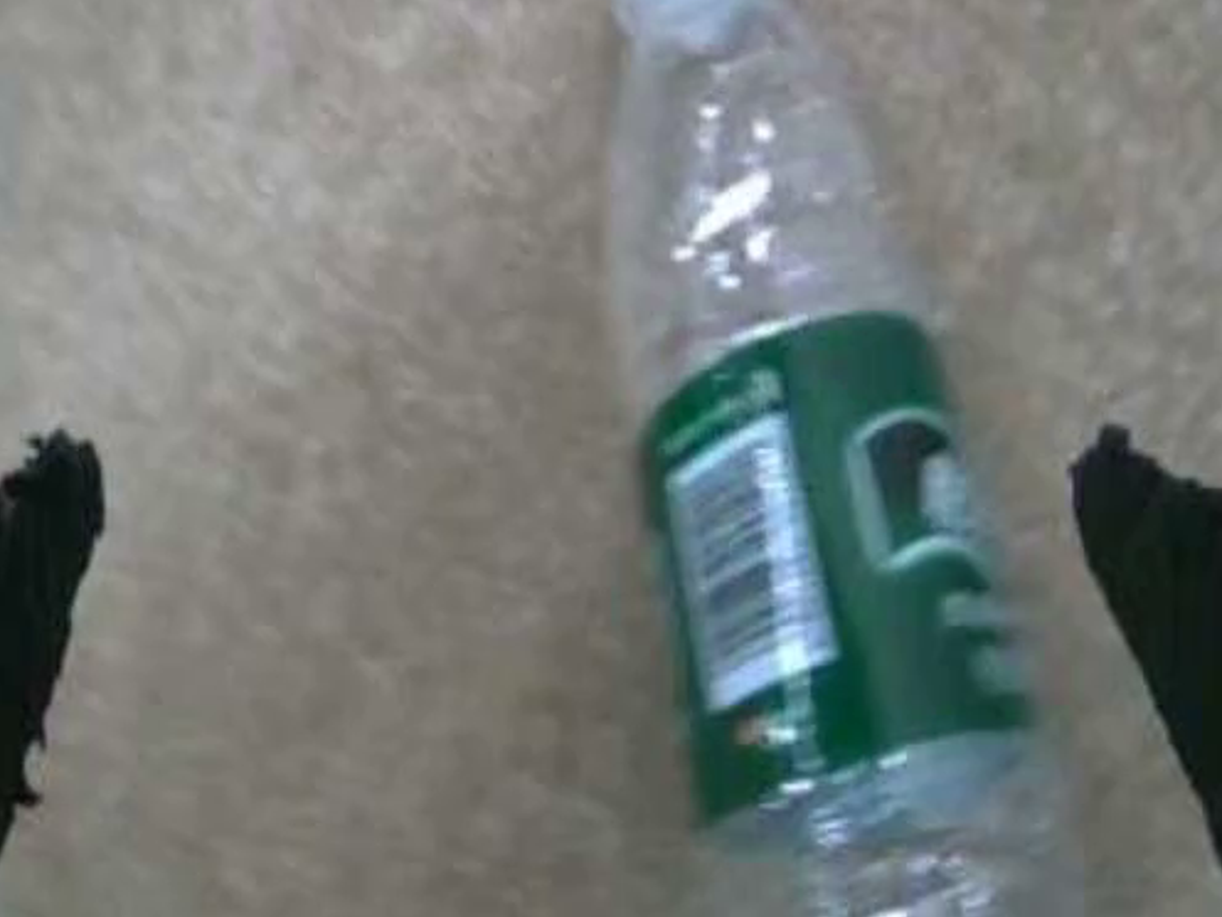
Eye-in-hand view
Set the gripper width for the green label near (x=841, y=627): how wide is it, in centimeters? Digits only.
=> 5
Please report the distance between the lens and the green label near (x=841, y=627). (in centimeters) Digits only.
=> 20
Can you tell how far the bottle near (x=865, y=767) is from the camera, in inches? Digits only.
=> 8
